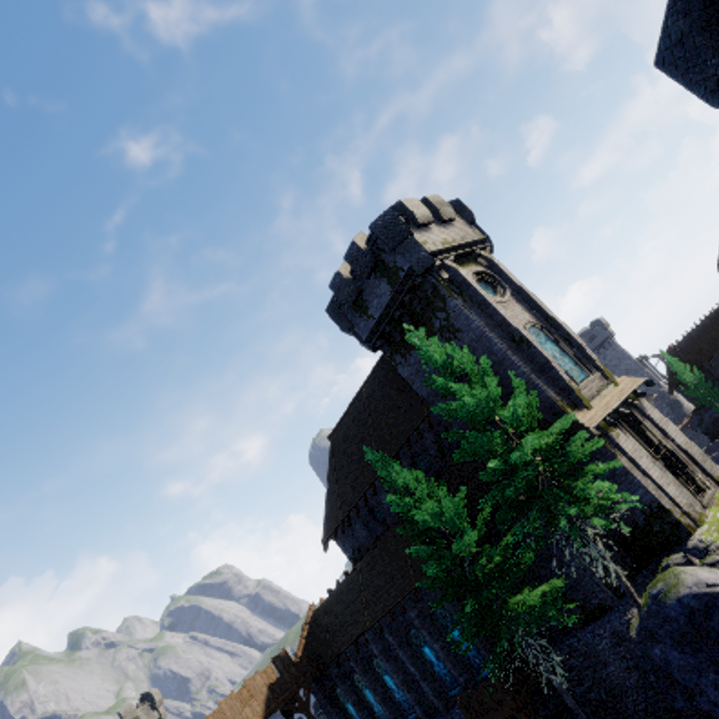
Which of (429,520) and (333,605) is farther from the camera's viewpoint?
(333,605)

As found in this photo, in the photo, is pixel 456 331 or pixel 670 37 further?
pixel 456 331

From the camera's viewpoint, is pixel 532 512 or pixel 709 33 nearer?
pixel 709 33

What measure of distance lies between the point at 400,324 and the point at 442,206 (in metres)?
7.08

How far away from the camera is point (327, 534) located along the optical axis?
40.5 meters

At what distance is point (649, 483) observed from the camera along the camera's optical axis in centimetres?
2453

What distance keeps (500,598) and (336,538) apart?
17781 millimetres

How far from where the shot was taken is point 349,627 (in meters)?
37.1

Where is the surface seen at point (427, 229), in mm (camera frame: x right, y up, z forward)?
(3713, 6967, 30351)

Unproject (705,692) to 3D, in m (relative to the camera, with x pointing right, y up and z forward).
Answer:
(11.40, -10.85, 19.22)

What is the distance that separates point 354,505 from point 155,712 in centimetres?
4288

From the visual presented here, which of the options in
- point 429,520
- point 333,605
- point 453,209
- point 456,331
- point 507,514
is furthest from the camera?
point 333,605

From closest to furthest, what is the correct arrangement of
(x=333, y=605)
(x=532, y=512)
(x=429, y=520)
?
(x=532, y=512) → (x=429, y=520) → (x=333, y=605)

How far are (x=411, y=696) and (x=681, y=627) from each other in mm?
19816

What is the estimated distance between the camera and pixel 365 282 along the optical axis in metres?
31.2

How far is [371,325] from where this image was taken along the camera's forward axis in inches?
1252

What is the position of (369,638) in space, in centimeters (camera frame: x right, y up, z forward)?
(73, -1636, 3529)

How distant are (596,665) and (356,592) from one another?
16.1 m

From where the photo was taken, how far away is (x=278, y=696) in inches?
1461

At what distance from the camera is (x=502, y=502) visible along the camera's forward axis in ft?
76.1

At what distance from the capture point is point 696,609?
737 inches

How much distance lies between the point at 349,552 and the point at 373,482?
751 centimetres

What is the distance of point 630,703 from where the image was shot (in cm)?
2337
